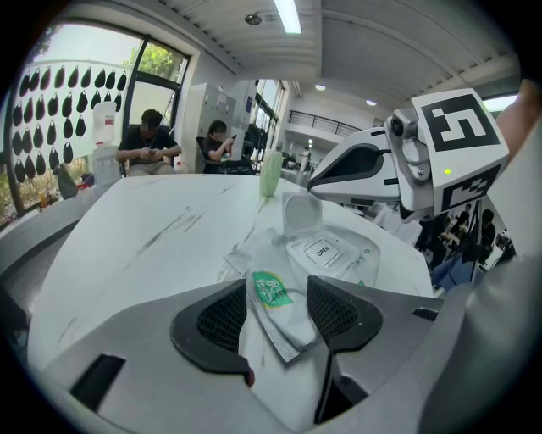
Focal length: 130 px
> So how far away from us is the spot at [185, 278] in this picture?
4.1 in
> What depth would a depth sensor at the camera report for the spot at [234, 214]?
9.3 in
> Distance from camera to the spot at [165, 153] minus distance to the spot at [378, 141]: what is it?
37.3 in
> If I'm looking through this camera, how far away is the spot at [249, 117]?
132.1 in
